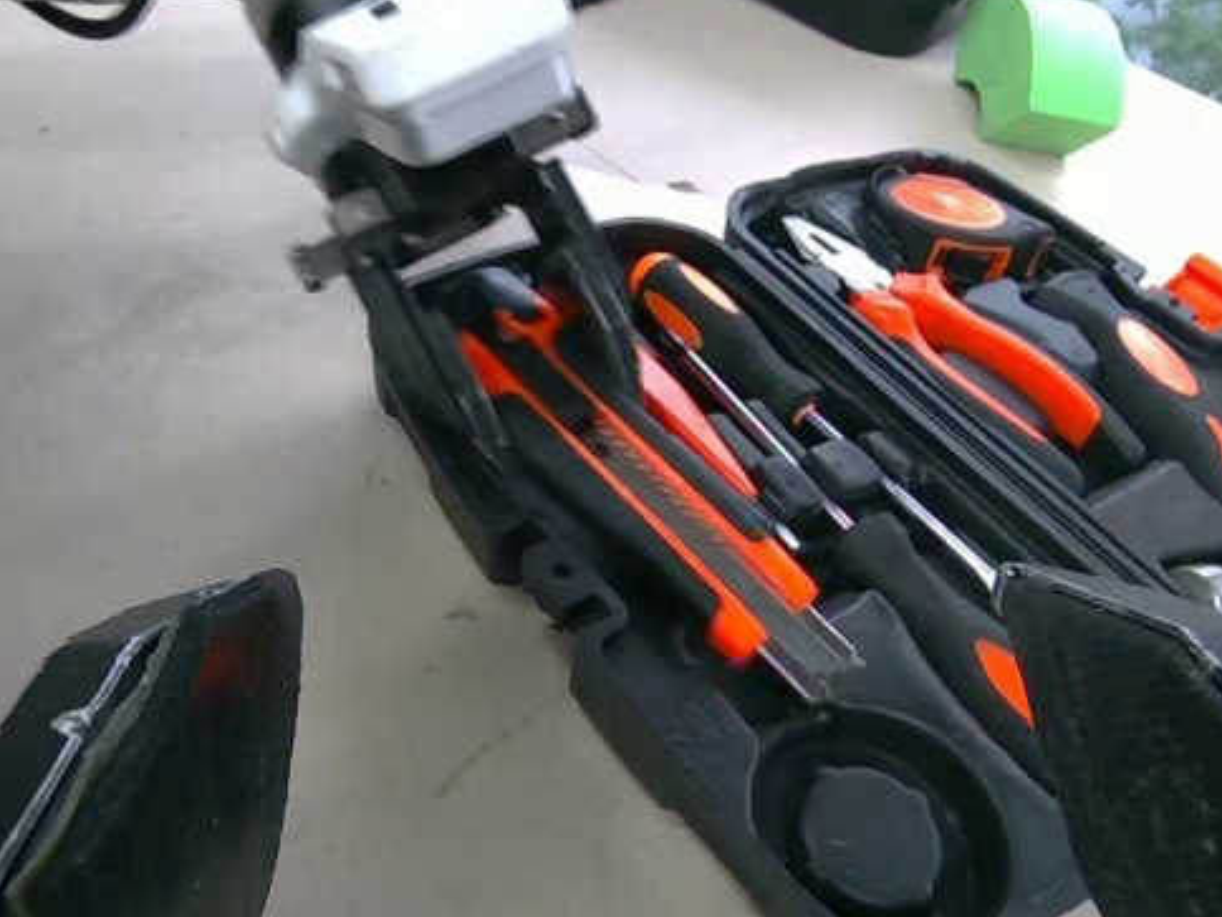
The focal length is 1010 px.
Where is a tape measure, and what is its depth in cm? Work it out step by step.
Location: (955, 231)
Opposite edges: (873, 204), (1041, 260)
Span in the image = √((1041 − 873)² + (260 − 204)²) = 177 px
Physical span ≈ 6.3 cm
Distance = focal length × physical span / span in the image = 1010 × 6.3 / 177 = 35.9 cm
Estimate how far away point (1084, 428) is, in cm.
29.8
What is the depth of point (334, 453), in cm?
28.0
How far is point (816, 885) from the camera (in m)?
0.207
